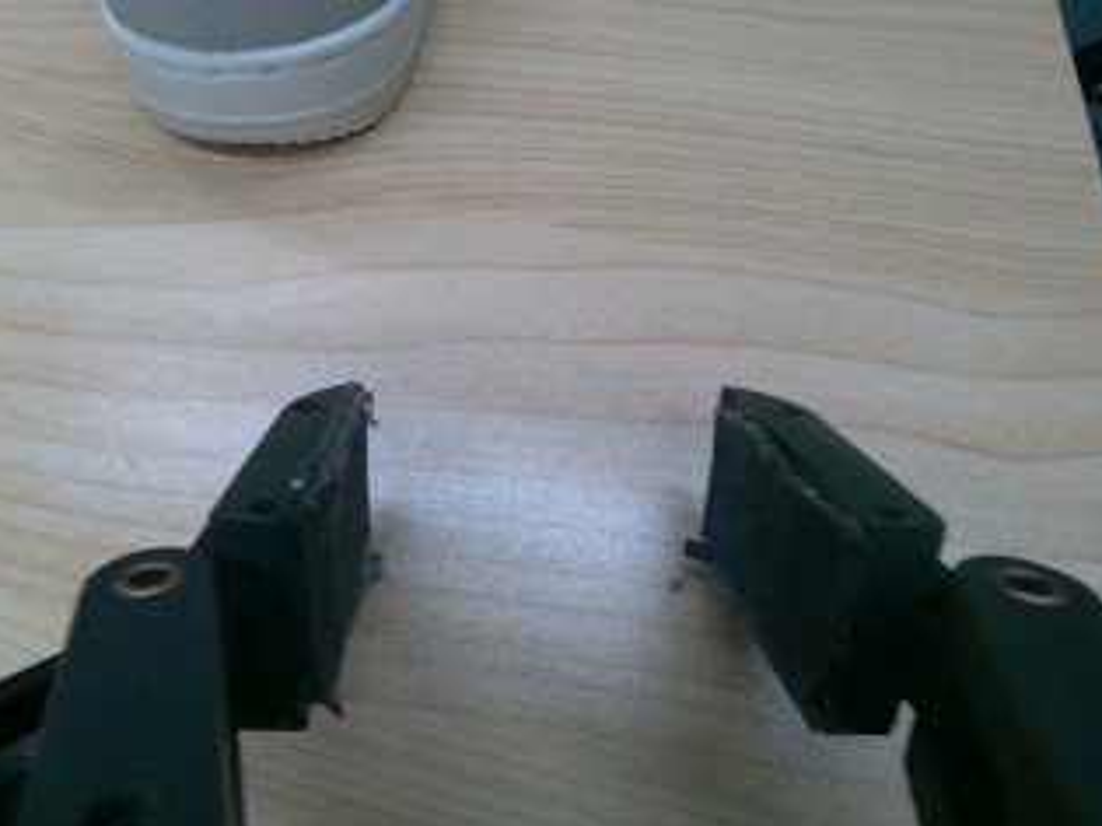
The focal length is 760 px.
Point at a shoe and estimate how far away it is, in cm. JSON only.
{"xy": [253, 71], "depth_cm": 12.9}
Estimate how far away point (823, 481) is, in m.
0.070
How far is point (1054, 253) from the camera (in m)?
0.134
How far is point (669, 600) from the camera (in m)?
0.105
